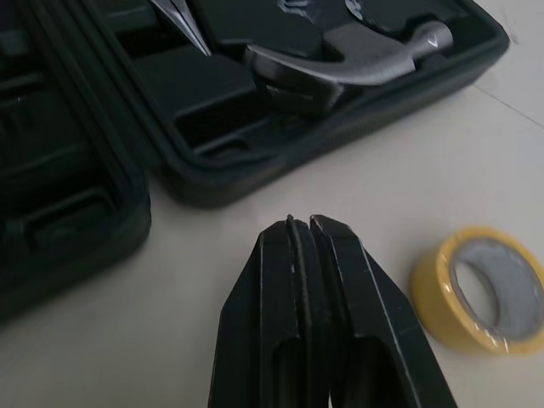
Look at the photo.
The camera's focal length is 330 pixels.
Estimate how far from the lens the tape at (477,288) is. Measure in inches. The depth is 5.5 in.
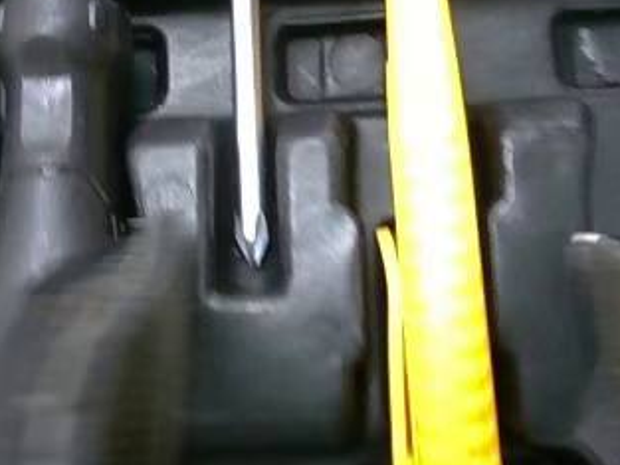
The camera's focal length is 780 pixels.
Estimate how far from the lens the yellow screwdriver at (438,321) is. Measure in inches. The depth is 4.2 in.
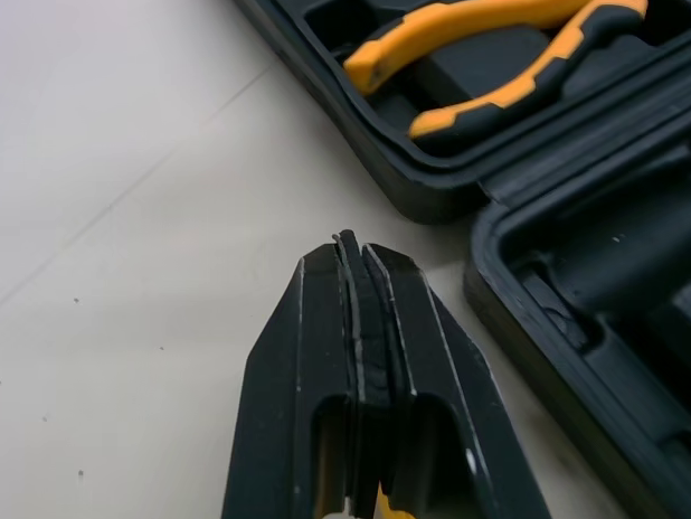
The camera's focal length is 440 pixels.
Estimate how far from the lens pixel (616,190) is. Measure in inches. The depth is 5.0 in.
